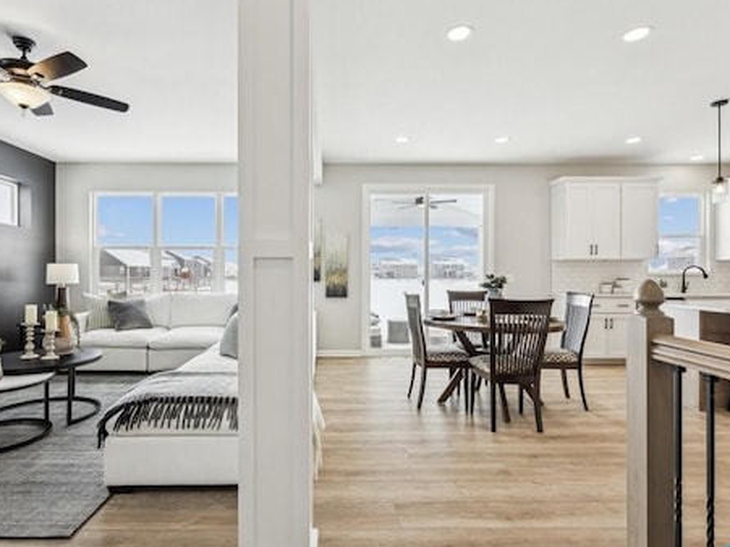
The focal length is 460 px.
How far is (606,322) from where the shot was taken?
5650mm

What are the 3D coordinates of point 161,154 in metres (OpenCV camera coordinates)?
(-2.50, -1.46, 5.65)

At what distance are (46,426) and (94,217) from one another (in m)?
3.67

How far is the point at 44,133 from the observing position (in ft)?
15.8

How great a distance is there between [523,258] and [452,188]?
1.31 meters

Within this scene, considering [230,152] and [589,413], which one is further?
[230,152]

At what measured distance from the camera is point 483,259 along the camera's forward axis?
606cm

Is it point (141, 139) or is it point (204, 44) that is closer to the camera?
point (204, 44)

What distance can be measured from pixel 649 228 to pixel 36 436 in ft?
21.2

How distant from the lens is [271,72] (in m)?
1.43

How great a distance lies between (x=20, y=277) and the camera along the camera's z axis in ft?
17.7

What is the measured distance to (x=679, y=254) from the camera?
238 inches

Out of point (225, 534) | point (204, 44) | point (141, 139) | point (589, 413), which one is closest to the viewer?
point (225, 534)

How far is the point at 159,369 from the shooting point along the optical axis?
196 inches

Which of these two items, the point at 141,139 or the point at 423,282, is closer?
the point at 141,139

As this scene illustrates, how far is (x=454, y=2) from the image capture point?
94.4 inches

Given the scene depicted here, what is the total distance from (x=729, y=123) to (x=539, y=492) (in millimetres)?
4207

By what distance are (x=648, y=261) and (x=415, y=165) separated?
326cm

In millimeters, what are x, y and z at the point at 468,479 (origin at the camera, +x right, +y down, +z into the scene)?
(552, 1102, 2466)

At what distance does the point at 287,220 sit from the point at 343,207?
4.64 m

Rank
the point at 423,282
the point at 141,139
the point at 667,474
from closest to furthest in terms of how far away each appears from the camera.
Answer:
the point at 667,474, the point at 141,139, the point at 423,282

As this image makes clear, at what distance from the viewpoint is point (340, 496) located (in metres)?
2.29

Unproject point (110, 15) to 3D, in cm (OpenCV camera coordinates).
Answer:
(-143, -145, 259)
